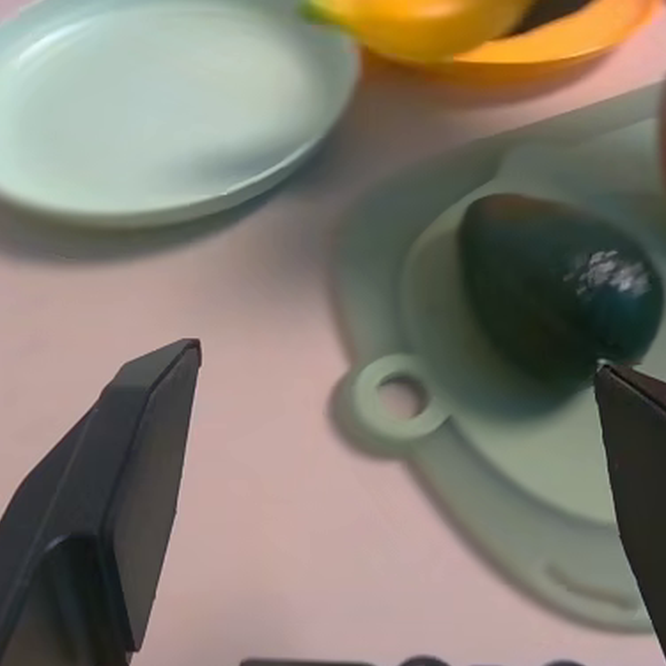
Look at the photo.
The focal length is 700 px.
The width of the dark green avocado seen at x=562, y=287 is 6.8 centimeters.
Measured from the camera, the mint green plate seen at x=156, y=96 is 37.3 centimeters away.
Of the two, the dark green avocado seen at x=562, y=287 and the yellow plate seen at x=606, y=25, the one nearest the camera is the dark green avocado.
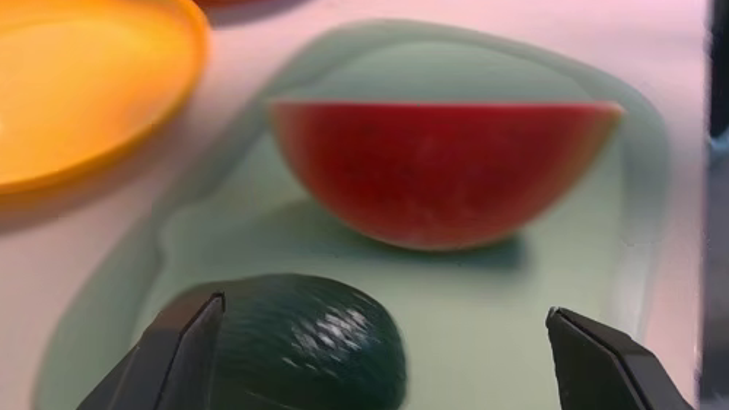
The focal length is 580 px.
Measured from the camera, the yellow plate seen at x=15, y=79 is 33.5 centimeters away.
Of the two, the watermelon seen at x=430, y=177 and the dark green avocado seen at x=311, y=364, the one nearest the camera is the dark green avocado.
